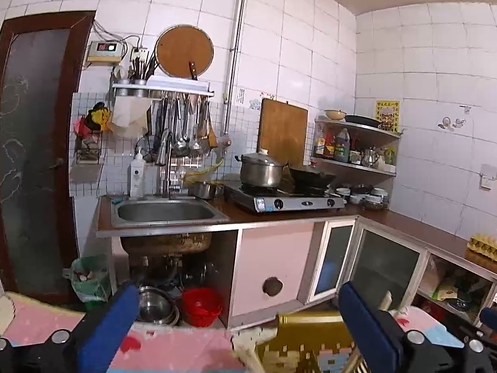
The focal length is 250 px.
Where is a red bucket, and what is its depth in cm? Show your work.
Pixel: (201, 307)
Edges: (181, 307), (223, 307)
Apparent size = 223 − 181 = 42 px
Real size ≈ 22.4 cm
Depth = focal length × real size / apparent size = 250 × 22.4 / 42 = 133.3 cm
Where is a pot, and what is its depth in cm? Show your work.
Pixel: (262, 169)
Edges: (241, 167), (282, 170)
Apparent size = √((282 − 241)² + (170 − 167)²) = 41 px
Real size ≈ 23.0 cm
Depth = focal length × real size / apparent size = 250 × 23.0 / 41 = 140.2 cm
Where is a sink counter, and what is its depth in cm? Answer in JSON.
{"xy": [164, 213], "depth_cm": 115.4}
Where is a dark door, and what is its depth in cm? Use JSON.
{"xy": [35, 152], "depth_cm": 105.7}
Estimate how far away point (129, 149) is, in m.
1.32
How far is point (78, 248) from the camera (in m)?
1.33
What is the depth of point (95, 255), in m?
1.39
